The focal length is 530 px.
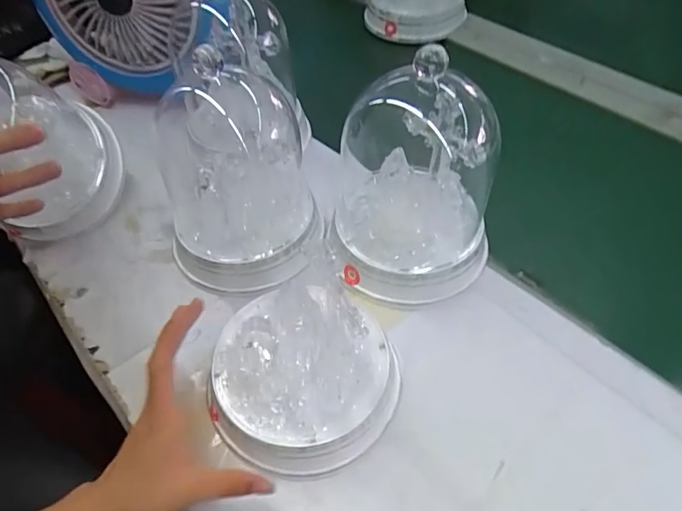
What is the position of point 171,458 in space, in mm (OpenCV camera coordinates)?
(-112, 134, 340)

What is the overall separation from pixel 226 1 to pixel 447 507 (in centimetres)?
51.7

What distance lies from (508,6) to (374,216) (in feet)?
2.895

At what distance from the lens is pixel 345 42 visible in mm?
838

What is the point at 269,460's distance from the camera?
0.379m

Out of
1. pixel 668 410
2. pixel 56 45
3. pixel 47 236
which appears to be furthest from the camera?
pixel 56 45

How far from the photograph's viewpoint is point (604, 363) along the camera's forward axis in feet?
1.436

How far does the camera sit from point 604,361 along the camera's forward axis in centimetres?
43.9

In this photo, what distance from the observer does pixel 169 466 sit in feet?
1.115

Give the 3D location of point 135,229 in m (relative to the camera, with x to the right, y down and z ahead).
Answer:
(-0.222, -0.028, 0.558)

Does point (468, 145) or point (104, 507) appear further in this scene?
point (468, 145)

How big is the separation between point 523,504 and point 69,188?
0.496 meters

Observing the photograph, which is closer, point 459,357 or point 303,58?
point 459,357

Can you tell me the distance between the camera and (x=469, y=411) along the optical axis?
419 mm

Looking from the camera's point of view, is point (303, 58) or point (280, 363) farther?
point (303, 58)

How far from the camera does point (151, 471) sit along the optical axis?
33.9cm

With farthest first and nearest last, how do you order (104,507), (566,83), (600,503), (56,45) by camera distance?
(56,45) → (566,83) → (600,503) → (104,507)

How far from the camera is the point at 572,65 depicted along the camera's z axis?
69.2cm

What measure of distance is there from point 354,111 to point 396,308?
17.7 centimetres

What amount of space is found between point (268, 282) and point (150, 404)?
0.569 ft

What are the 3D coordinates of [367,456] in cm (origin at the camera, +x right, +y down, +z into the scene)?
(1.9, 14.9, 39.4)

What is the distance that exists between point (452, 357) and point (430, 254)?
0.294 ft

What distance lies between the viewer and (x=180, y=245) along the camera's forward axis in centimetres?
49.6
